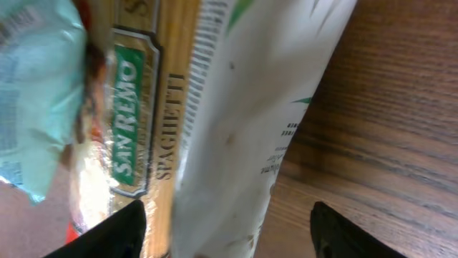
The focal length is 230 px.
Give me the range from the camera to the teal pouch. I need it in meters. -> 0.086 m
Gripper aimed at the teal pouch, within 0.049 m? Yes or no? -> no
